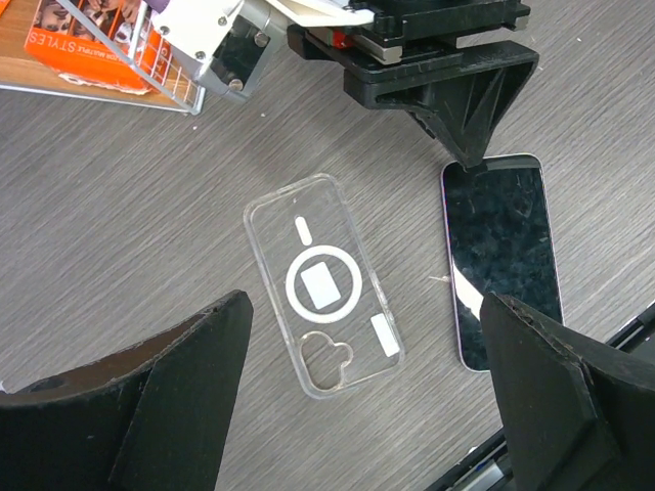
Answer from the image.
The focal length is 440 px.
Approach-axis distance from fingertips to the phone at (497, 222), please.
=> 12.7 cm.
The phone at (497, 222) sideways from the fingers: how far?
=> 8.4 cm right.
